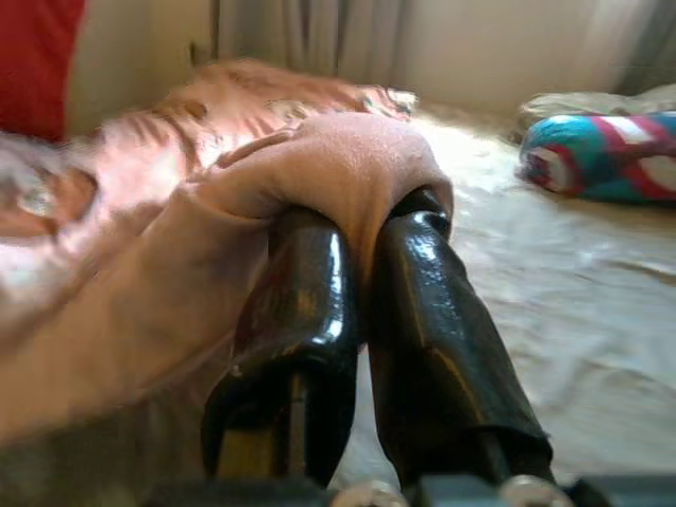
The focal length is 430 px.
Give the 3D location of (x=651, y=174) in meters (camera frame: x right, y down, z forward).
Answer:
(0.717, -0.169, 0.941)

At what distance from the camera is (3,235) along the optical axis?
49.8 cm

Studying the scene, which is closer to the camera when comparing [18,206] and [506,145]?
[18,206]

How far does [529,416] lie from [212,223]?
76mm

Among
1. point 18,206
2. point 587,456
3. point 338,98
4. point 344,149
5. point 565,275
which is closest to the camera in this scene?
point 344,149

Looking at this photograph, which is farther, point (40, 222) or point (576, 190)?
point (576, 190)

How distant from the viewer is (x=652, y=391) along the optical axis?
0.572 metres

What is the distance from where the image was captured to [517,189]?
1002 mm

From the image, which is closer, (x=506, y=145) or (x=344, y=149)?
(x=344, y=149)

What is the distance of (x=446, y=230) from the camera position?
0.075 metres

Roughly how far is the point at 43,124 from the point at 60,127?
0.035 meters

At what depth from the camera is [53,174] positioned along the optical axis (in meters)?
0.663

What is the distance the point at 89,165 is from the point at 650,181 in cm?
115.1

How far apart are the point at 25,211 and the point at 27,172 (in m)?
0.136

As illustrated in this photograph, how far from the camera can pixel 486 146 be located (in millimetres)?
1180

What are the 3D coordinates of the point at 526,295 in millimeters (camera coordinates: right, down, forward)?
(319, 76, 695)

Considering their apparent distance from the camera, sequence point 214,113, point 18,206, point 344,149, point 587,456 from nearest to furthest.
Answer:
point 344,149
point 587,456
point 18,206
point 214,113

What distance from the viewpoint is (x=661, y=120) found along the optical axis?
0.979 m

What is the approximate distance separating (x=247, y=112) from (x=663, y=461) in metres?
0.945

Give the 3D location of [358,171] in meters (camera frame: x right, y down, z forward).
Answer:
(0.004, -0.014, 0.074)

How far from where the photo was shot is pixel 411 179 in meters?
0.080

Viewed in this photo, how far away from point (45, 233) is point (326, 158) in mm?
573

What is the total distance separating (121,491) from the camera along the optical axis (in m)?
0.391
